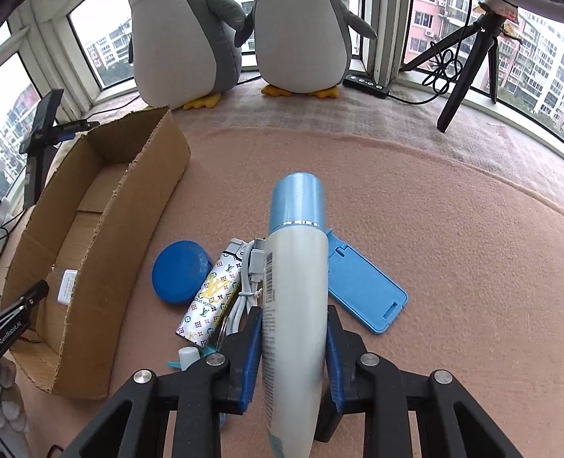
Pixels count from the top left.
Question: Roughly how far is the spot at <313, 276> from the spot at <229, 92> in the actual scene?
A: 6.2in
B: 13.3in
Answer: B

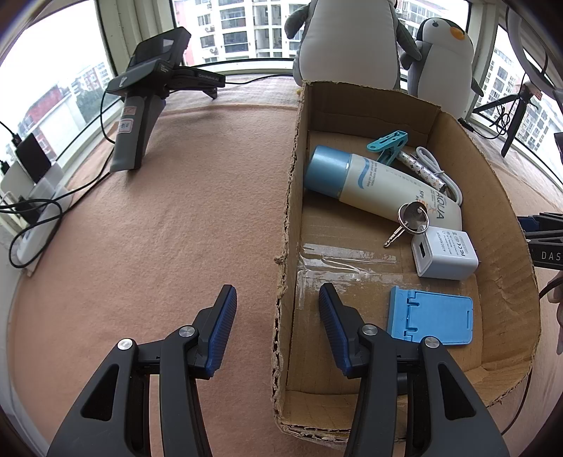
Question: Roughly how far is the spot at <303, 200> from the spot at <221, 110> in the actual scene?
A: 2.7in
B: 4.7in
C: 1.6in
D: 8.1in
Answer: D

